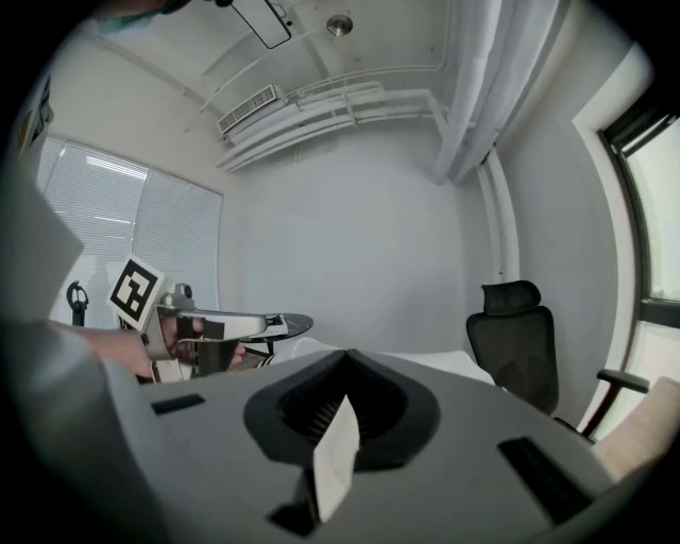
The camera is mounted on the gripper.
[INFO] deeper object, point column 367, row 190 vs point column 283, row 311: point column 283, row 311
[INFO] point column 354, row 186 z-depth: 1.67 m
[INFO] point column 384, row 151 depth from viewpoint: 1.59 m
